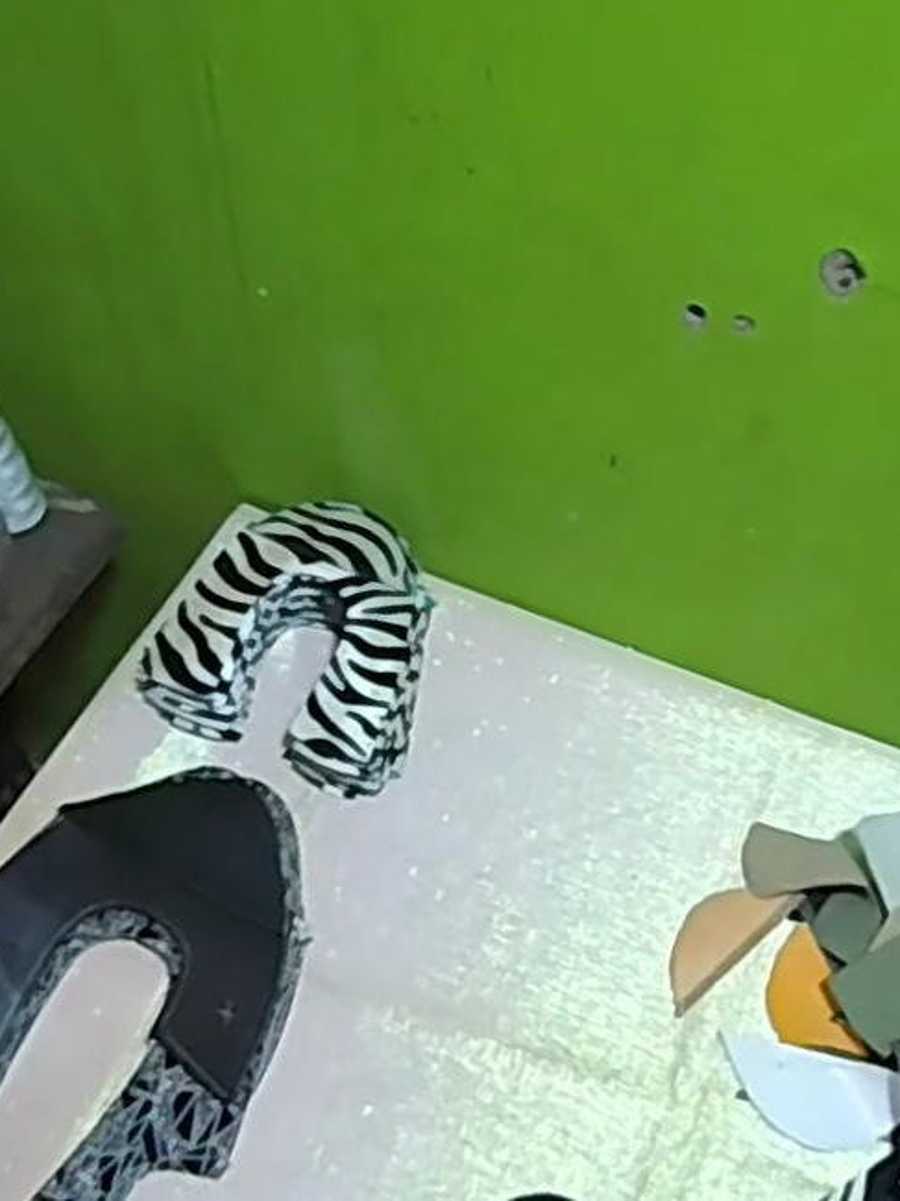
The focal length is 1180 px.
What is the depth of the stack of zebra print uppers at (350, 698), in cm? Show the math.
Edges: (148, 638), (410, 745)
Physical size ≈ 18.5 cm
Apparent size = √((410 − 148)² + (745 − 638)²) = 283 px
Depth = focal length × physical size ÷ apparent size = 1180 × 18.5 ÷ 283 = 77.1 cm
